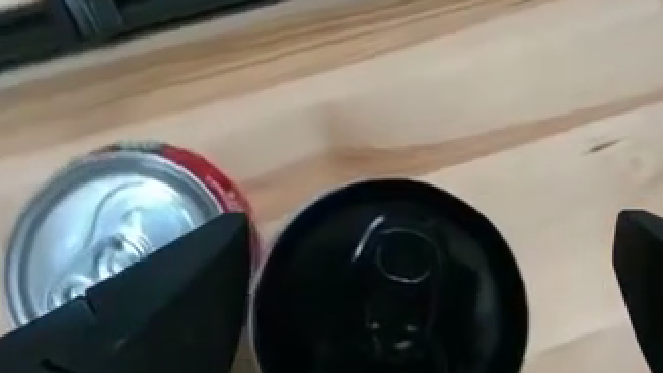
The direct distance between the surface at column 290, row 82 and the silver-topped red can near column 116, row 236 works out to 15.0 centimeters.
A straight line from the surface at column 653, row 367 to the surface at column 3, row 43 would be 27.5 centimeters long.
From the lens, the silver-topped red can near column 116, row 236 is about 16.3 centimeters away.
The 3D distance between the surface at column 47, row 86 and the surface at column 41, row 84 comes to 0.3 centimeters.
